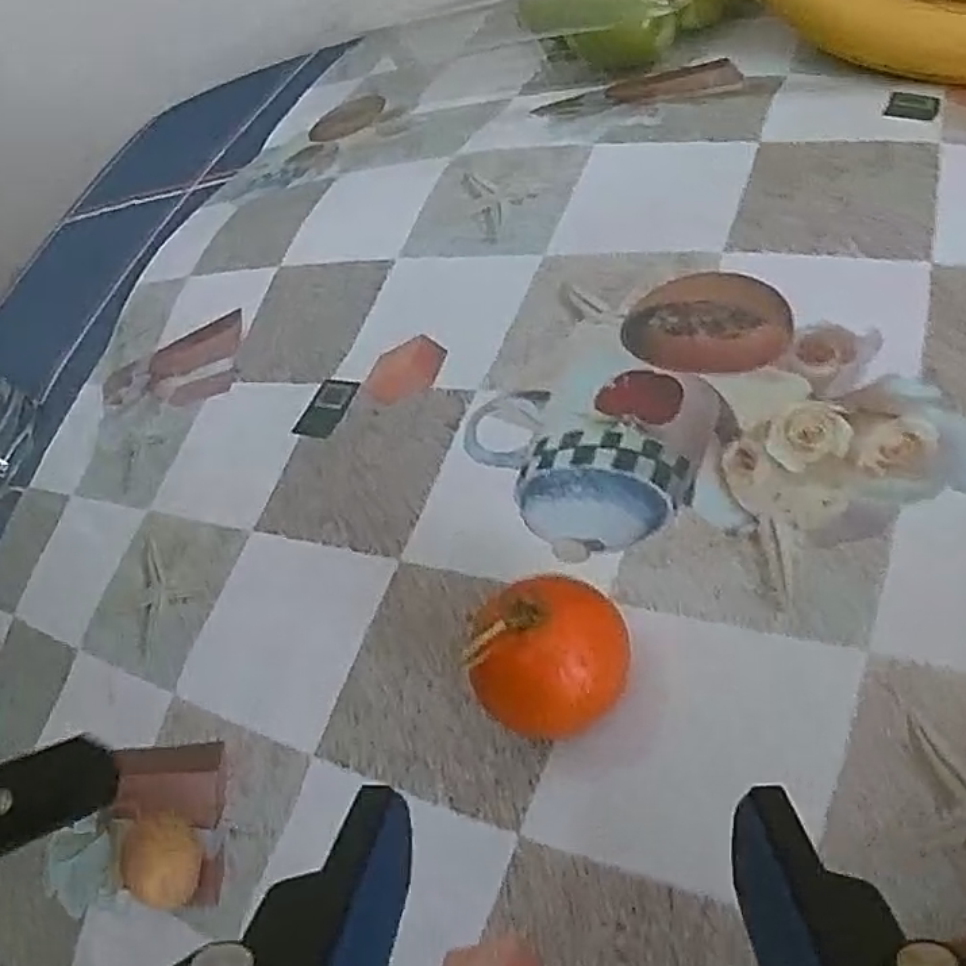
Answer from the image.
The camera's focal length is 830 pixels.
**Question:** If the orange at column 549, row 655 stays put and the small brown fruit at column 161, row 857 is nudged sideways toward it, is the small brown fruit at column 161, row 857 nudged left or right?
A. left
B. right
**Answer:** B.

**Question:** With x counting up from the image's left edge, would assigning the orange at column 549, row 655's x to the small brown fruit at column 161, row 857 by mistake give an x that is too large or too small?
A. too large
B. too small
**Answer:** A.

**Question:** Suppose you tipped the photo onto its side so its top edge faced right. Which of the small brown fruit at column 161, row 857 or the orange at column 549, row 655 would sit nearer the left edge?
A. the orange
B. the small brown fruit
**Answer:** B.

